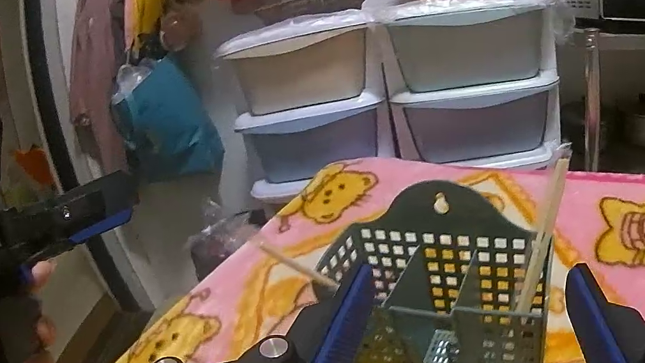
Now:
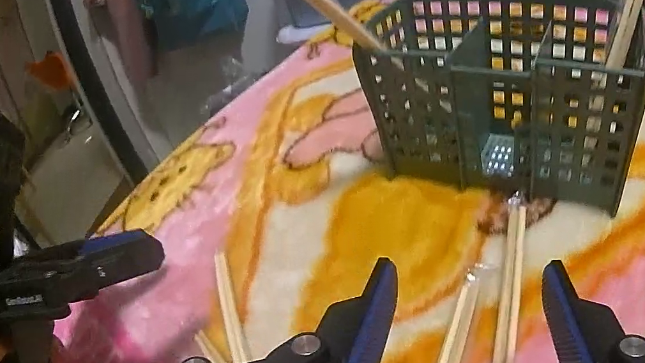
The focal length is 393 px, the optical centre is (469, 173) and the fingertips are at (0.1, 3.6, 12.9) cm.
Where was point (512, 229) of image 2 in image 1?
out of view
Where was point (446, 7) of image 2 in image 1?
[388, 235]
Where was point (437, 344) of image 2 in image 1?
out of view
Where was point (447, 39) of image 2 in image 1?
[392, 260]
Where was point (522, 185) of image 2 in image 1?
out of view
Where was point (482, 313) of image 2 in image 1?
out of view
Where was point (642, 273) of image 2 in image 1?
out of view
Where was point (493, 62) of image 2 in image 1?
[432, 279]
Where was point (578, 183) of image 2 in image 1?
out of view
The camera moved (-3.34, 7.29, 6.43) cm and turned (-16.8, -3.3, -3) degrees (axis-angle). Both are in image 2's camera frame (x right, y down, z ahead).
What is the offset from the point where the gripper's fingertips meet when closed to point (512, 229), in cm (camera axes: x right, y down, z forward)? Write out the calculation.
Match in image 1: out of view, so can't triangulate
Depth by eye ≈ 24.6 cm
Right of the camera = (x - centre x) · depth / focal length = (512 - 469) · 24.6 / 393 = 2.7 cm
Down from the camera = (y - centre y) · depth / focal length = (229 - 173) · 24.6 / 393 = 3.5 cm
From the fingertips = (right, down, depth) - fingertips = (2.7, 3.5, 24.6) - (0.1, 3.6, 12.9) = (2.6, -0.1, 11.7) cm
Between the fingers? no
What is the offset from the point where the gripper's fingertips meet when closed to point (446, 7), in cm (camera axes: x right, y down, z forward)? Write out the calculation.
Match in image 1: (388, 235)
Lens distortion: too large to triangulate
Depth by eye ≈ 26.8 cm
Right of the camera ≈ -1.7 cm
Down from the camera ≈ -12.1 cm
From the fingertips = (right, down, depth) - fingertips = (-1.7, -12.1, 26.8) - (0.1, 3.6, 12.9) = (-1.8, -15.7, 13.9) cm
Between the fingers? no
